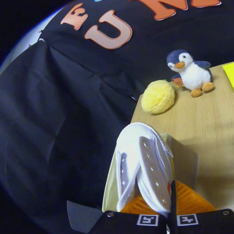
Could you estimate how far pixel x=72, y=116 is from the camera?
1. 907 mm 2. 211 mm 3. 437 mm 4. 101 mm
1.
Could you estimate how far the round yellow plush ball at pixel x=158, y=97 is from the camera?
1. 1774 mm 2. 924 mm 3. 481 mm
3.
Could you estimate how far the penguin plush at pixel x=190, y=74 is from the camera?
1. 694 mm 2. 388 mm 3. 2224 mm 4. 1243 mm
2.
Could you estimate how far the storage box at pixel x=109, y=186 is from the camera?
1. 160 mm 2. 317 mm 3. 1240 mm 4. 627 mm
2.
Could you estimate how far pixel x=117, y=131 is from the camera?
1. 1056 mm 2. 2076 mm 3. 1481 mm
1.
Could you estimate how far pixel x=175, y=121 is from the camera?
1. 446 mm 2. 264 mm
1.
